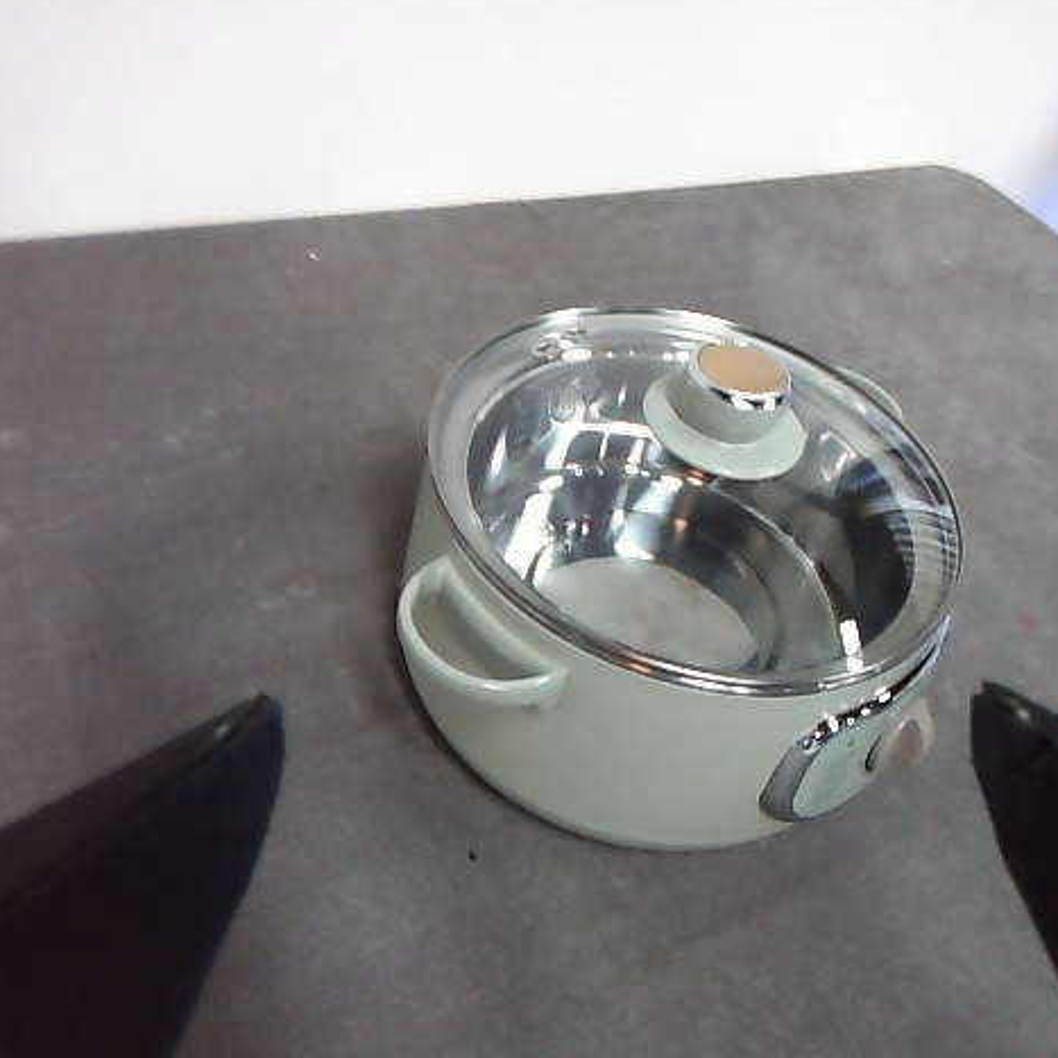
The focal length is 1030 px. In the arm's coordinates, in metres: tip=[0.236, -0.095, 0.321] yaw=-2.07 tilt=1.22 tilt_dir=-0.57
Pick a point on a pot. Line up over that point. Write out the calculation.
Pot: pixel (635, 753)
Spot straight below the gripper: below the image
Offset right in the image ≈ 0.046 m
Offset up in the image ≈ 0.156 m
Image right, in the arm's axes = (cos(yaw), sin(yaw)) = (cos(-2.07), sin(-2.07)) = (-0.479, -0.878)
Image up, in the arm's axes = (-sin(yaw), cos(yaw)) = (0.878, -0.479)
Move = offset right · image right + offset up · image up = 0.046 · (-0.479, -0.878) + 0.156 · (0.878, -0.479) = (0.115, -0.115) m
Goal = tip + move = (0.236, -0.095) + (0.115, -0.115) = (0.351, -0.210) m
Distance to move = √(0.115² + (-0.115)²) = 0.163 m
Already lined up (within 0.02 m)? 0.163 ≥ 0.02, so no
